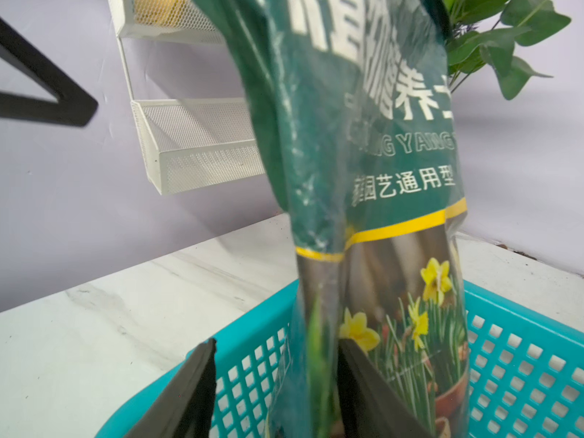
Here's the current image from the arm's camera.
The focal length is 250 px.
### So which is further, point x=425, y=50 or point x=69, y=378?
Point x=69, y=378

### So which is further, point x=200, y=289 or point x=276, y=53?
Point x=200, y=289

### So which is further, point x=206, y=238 or point x=514, y=336?
Point x=206, y=238

### Need depth of point x=554, y=418 from the camera.
17.5cm

### Find the distance between point x=200, y=289 and point x=276, y=53.
33.6cm

### Estimate the true distance between point x=206, y=238 and point x=69, y=378.
27.9cm

### What is the distance between point x=554, y=418 and point x=425, y=50, measured point to point?
23.0cm

